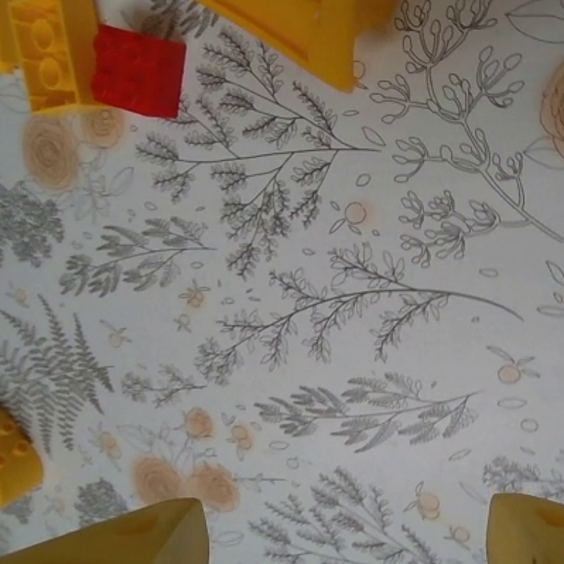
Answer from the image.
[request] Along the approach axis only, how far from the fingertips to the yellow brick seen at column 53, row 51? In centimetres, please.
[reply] about 20.3 cm
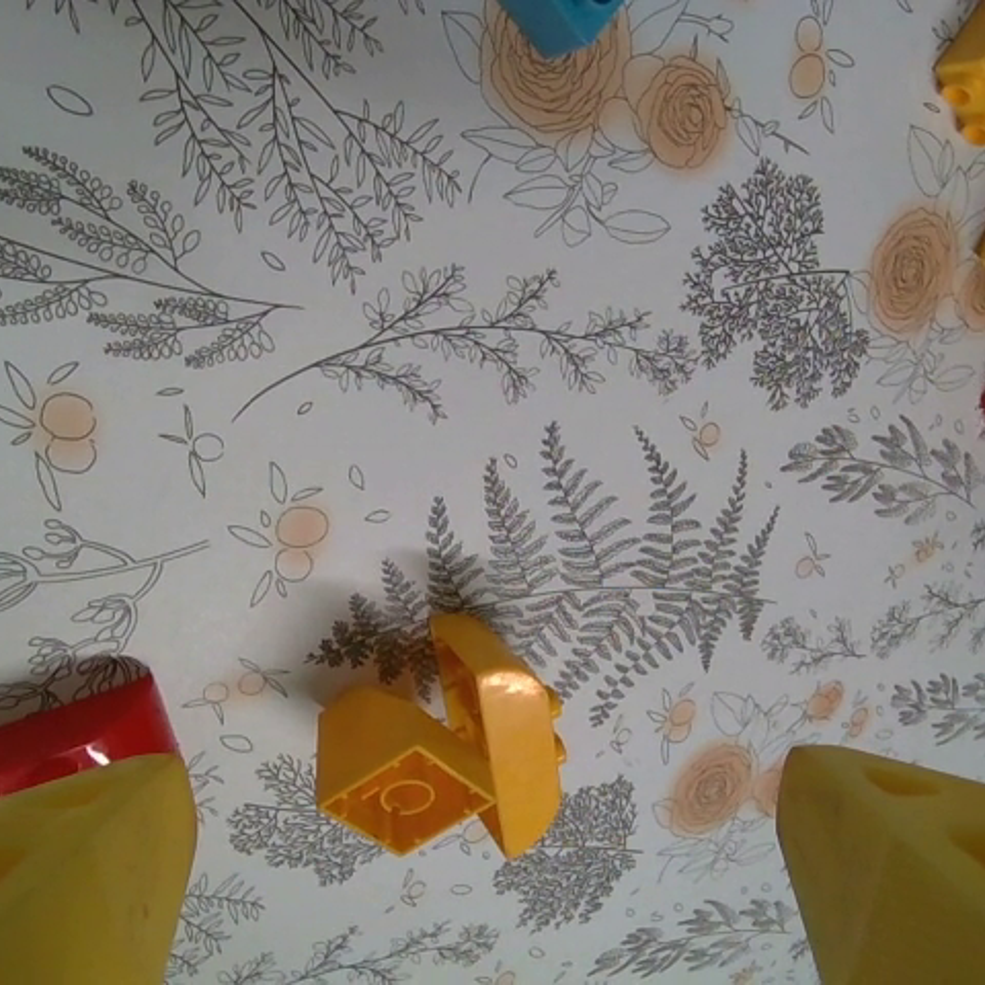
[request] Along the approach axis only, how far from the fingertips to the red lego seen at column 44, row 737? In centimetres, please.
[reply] about 6.4 cm
